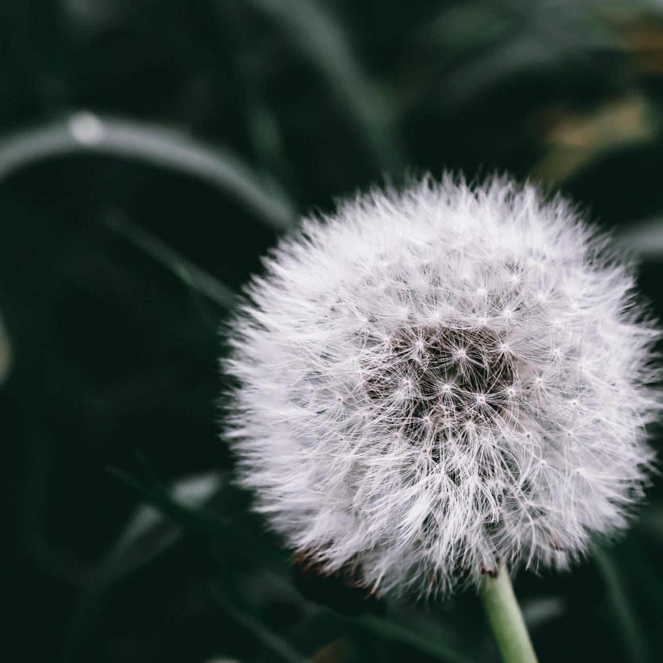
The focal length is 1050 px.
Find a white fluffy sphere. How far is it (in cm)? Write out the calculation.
Pixel: (444, 385)
Edge pixels: (224, 433), (655, 337)
Span in the image = sqrt((655 - 224)^2 + (433 - 337)^2) = 442 px
Physical span ≈ 4.4 cm
Distance from the camera = focal length * physical span / span in the image = 1050 * 4.4 / 442 = 10.5 cm
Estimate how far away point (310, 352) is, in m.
0.105
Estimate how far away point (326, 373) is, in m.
0.105
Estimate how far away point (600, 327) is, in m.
0.108
